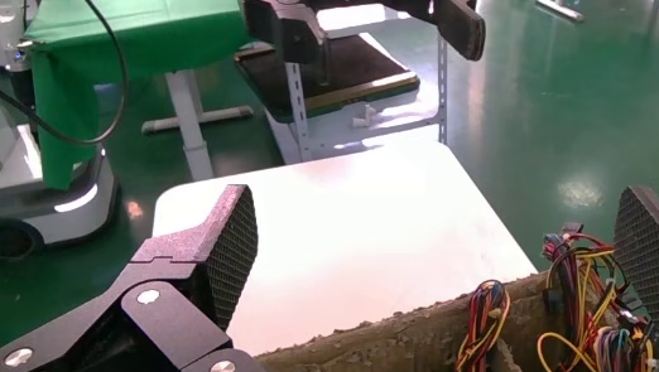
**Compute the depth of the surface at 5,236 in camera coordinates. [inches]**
75 inches.

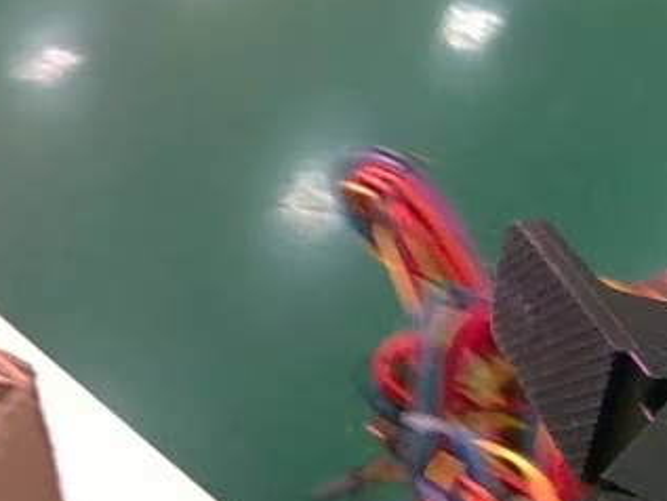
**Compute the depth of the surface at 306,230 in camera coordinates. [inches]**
74 inches.

